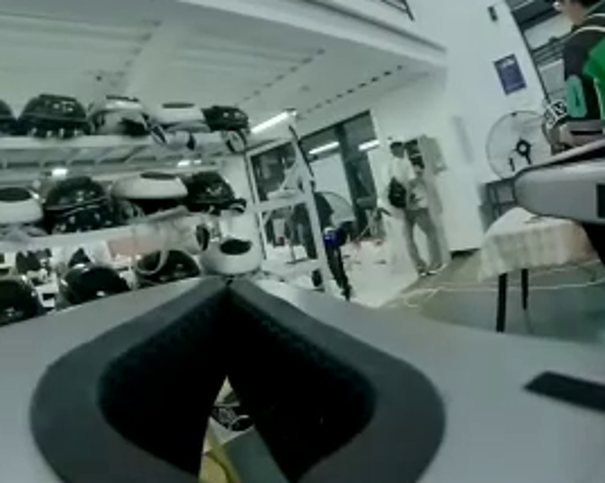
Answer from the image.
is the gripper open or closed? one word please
open
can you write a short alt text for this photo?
a wrist-camera view of a bright workshop with racks of black and white equipment on the left and a person standing in the background.
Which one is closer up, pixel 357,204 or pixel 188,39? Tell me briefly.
Pixel 188,39 is nearer.
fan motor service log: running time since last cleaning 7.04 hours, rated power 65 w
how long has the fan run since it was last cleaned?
7.04 hours
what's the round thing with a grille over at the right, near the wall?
it's a fan.
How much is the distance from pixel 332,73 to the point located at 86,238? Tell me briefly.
roughly 3.88 m
